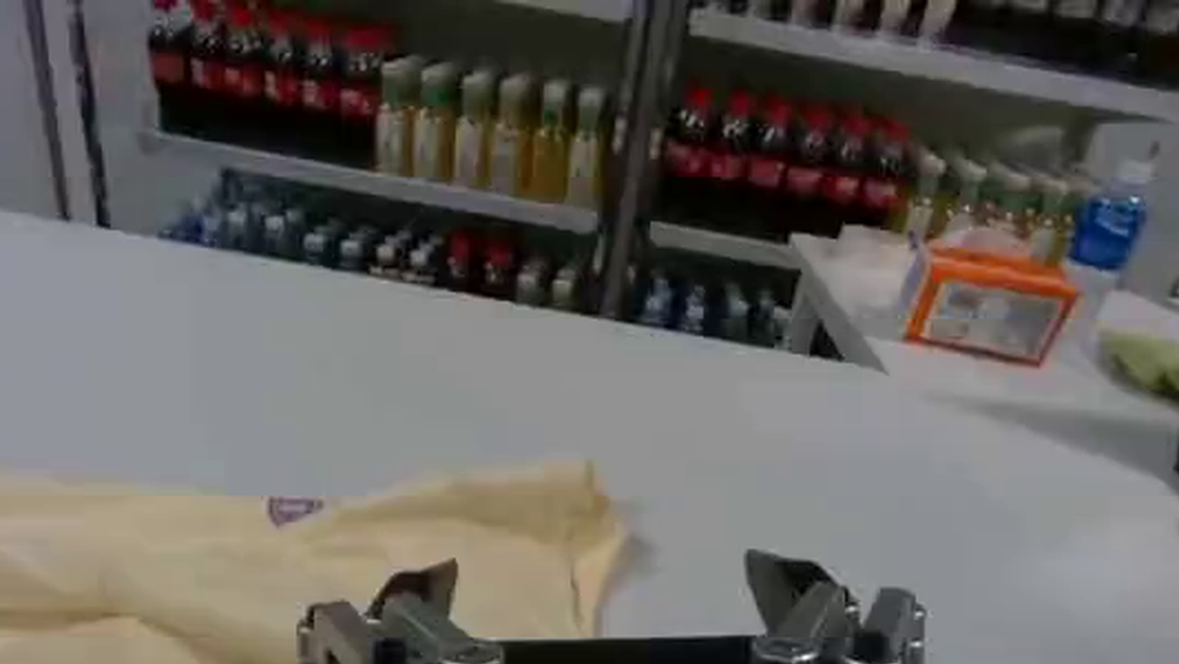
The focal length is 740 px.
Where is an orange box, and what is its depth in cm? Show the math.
Pixel: (985, 304)
Opposite edges: (906, 288), (1065, 319)
Size in pixels = sqrt((1065 - 906)^2 + (319 - 288)^2) = 162 px
Physical size: about 15.6 cm
Distance from the camera = focal length * physical size / size in pixels = 740 * 15.6 / 162 = 71.3 cm
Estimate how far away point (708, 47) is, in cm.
146.0
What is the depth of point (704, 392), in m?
0.565
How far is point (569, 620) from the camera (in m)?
0.329
